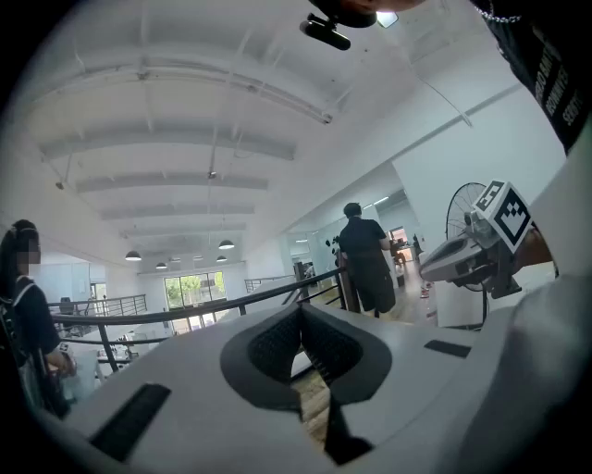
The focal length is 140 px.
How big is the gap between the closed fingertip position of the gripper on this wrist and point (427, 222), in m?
1.786

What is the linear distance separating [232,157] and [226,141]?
617mm

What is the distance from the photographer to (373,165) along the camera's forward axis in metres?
1.583

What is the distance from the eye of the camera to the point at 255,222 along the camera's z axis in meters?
5.271

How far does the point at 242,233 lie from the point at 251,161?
4.244 metres

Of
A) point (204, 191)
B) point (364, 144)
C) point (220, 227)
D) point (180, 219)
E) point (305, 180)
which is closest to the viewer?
point (364, 144)

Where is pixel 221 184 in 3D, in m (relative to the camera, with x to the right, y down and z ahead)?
(-2.016, -1.375, 3.339)

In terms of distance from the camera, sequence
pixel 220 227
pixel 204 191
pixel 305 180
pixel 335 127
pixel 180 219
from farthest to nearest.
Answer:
pixel 220 227 → pixel 180 219 → pixel 204 191 → pixel 305 180 → pixel 335 127

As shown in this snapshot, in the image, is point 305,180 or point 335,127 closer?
point 335,127

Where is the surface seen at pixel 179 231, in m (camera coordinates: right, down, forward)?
(-4.582, -0.170, 4.527)

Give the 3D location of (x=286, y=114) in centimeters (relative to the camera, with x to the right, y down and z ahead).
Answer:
(-19.0, -211.3, 196.5)

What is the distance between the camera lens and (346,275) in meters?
2.081

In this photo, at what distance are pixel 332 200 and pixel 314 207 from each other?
1.177ft

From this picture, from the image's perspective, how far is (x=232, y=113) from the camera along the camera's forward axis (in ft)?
5.667

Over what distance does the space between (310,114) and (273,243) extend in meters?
3.578

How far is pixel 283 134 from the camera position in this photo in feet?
7.940

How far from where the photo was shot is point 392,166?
1598 millimetres

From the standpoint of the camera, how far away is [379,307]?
132.4cm

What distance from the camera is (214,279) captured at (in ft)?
19.222

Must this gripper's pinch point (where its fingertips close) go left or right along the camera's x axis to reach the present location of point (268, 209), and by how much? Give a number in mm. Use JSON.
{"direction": "left", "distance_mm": 899}

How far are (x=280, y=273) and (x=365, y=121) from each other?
4.238 metres

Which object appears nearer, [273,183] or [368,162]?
[368,162]

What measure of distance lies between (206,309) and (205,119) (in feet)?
8.966

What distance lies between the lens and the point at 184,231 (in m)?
4.644

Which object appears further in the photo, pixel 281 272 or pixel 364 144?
pixel 281 272

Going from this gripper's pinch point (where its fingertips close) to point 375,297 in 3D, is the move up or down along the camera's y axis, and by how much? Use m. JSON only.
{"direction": "down", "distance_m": 0.634}

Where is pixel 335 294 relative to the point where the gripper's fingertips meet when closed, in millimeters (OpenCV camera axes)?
(1182, 1787, 4004)
